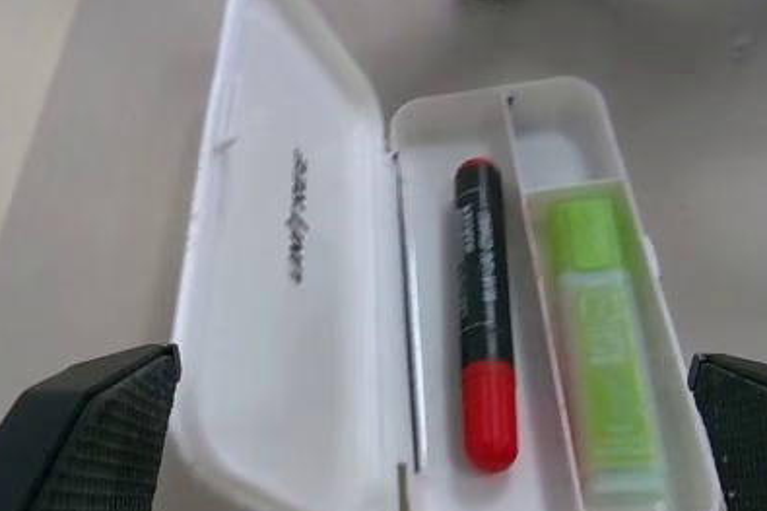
The z-distance from the camera to the green marker seen at (602, 344) is 24 centimeters.
The camera depth at the red marker seen at (480, 325) is 25 centimeters.
